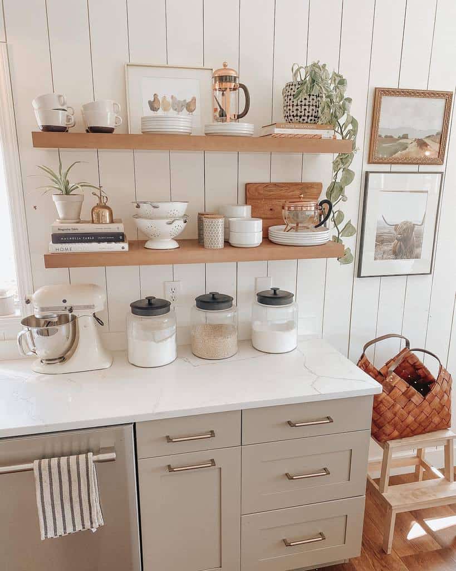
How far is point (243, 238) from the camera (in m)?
1.782
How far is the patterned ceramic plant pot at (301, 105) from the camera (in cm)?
174.3
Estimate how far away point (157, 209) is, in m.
1.688
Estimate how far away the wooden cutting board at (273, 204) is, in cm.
197.1
